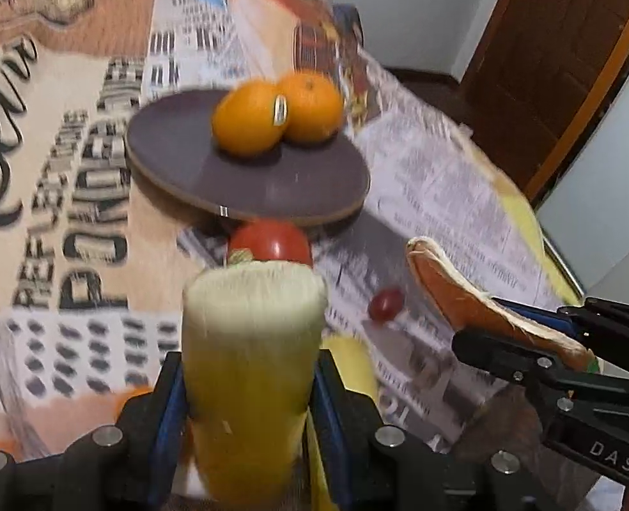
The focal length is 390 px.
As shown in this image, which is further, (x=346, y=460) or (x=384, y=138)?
(x=384, y=138)

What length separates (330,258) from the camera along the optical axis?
0.262 metres

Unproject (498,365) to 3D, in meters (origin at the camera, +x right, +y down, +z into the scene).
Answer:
(0.082, 0.046, 0.154)

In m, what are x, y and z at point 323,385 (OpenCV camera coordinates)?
(0.003, 0.035, 0.101)

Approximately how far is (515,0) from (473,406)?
7.185ft

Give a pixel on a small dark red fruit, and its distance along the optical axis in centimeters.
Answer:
[386, 305], 24.3 centimeters

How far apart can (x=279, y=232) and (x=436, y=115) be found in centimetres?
34.2

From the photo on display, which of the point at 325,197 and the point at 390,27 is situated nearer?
the point at 325,197

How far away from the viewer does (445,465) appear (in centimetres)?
7.1

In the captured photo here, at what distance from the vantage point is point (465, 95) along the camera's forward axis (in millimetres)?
2070

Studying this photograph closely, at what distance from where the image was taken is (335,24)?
54.9cm

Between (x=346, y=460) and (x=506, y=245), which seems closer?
(x=346, y=460)

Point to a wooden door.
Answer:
[571, 8]

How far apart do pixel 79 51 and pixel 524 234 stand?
527mm

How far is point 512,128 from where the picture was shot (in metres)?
1.863

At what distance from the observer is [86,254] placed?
0.670 feet

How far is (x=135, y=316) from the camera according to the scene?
192 millimetres

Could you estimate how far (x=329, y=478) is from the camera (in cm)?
7.9

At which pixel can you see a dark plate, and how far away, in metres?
(199, 168), 0.272 metres
